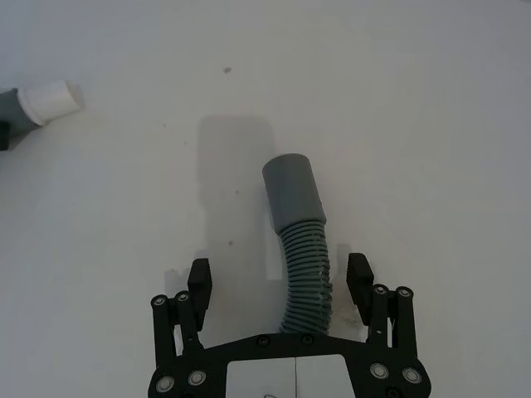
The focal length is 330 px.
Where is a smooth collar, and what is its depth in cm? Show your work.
Pixel: (293, 189)
Edge pixels: (267, 197), (316, 186)
Size in the image = √((316 − 267)² + (197 − 186)²) = 50 px
Physical size ≈ 2.7 cm
Depth = focal length × physical size ÷ size in the image = 330 × 2.7 ÷ 50 = 17.8 cm
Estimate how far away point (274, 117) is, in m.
0.224
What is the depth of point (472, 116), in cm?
22.8
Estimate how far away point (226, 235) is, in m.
0.201
